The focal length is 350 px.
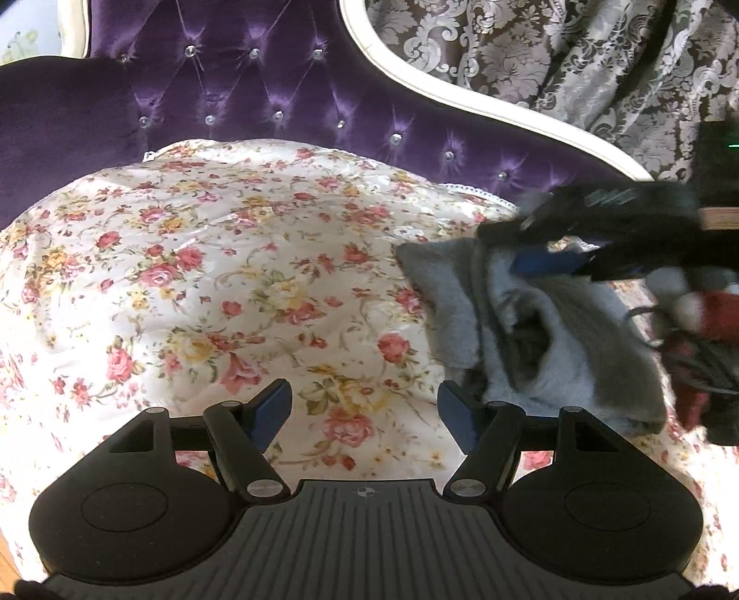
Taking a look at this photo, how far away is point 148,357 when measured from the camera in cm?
16.5

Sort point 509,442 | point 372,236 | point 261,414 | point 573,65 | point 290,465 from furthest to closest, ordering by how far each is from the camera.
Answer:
point 573,65
point 372,236
point 290,465
point 261,414
point 509,442

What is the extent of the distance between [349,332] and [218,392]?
0.293 feet

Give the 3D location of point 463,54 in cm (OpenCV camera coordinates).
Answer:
(16.5, -42.2, 44.0)

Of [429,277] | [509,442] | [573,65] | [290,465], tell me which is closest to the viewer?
[509,442]

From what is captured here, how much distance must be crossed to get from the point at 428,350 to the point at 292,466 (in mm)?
118

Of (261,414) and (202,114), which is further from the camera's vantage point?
(202,114)

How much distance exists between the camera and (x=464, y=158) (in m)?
0.490

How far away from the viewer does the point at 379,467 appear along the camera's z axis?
0.501 feet

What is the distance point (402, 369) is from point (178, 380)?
130 mm

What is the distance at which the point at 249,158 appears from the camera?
1.264ft

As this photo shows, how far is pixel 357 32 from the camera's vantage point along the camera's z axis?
40.4cm

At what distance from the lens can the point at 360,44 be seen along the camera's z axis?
16.41 inches

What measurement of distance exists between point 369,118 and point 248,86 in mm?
190

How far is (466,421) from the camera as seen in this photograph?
0.349 feet

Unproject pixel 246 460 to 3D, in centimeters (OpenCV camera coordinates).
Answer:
(-2.7, 3.4, 6.9)

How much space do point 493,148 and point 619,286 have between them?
0.292 m

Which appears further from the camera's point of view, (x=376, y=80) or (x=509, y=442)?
(x=376, y=80)

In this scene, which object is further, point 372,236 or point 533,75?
point 533,75

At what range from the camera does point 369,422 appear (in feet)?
0.558

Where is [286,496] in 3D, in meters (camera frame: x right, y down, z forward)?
(-0.016, 0.038, 0.060)

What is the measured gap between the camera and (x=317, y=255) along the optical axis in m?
0.266

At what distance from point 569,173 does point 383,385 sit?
50.9 centimetres
